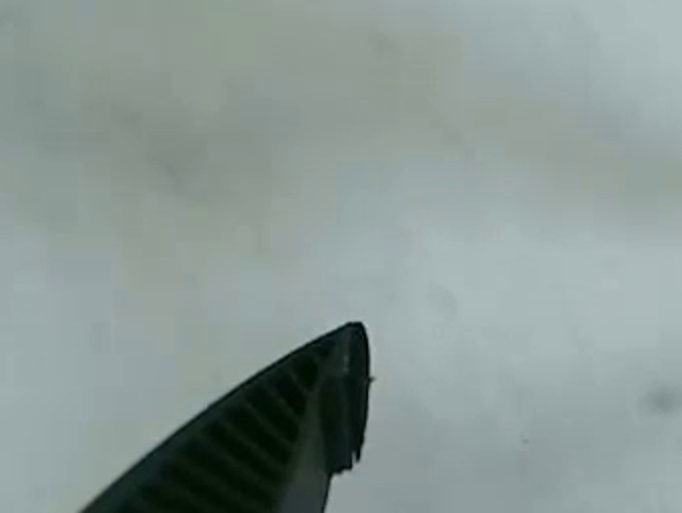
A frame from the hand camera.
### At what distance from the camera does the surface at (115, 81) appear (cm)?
14.6 cm

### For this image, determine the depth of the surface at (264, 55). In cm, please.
13.9 cm

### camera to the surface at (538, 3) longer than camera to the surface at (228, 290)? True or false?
false

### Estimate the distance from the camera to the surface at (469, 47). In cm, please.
13.3 cm

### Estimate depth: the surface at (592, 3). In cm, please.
12.6 cm

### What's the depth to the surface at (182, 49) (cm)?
14.1 cm

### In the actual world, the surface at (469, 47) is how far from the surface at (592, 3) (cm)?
1.9 cm

